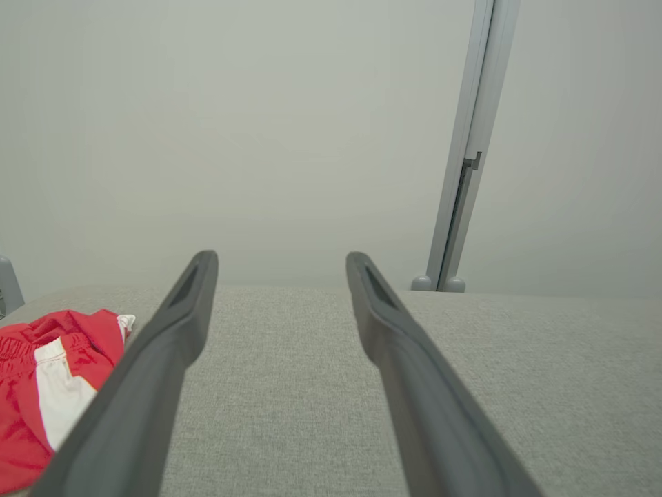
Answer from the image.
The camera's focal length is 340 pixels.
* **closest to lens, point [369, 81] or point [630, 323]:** Point [630, 323].
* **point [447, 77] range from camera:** 60.0 cm.
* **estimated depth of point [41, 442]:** 19.1 cm.
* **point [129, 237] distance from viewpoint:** 69.5 cm.
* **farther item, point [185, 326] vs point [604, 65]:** Point [604, 65].
